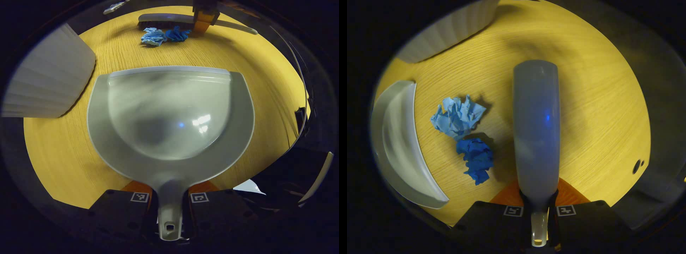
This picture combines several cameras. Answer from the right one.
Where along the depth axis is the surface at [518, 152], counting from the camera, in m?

0.085

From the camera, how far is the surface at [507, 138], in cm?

12.9

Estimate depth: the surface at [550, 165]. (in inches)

3.1

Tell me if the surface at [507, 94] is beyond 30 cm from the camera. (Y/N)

N

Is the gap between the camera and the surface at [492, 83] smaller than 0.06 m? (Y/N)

N

